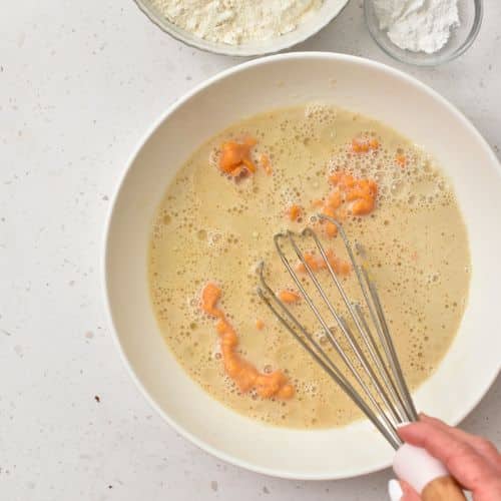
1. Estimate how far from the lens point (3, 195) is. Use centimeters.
~69.9 cm.
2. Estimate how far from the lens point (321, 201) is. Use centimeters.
~67.8 cm.
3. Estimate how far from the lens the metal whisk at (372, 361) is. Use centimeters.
~68.2 cm.
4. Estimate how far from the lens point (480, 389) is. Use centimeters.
~66.7 cm.
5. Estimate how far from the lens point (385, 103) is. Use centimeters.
~67.7 cm.
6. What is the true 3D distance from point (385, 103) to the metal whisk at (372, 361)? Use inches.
~6.1 in.
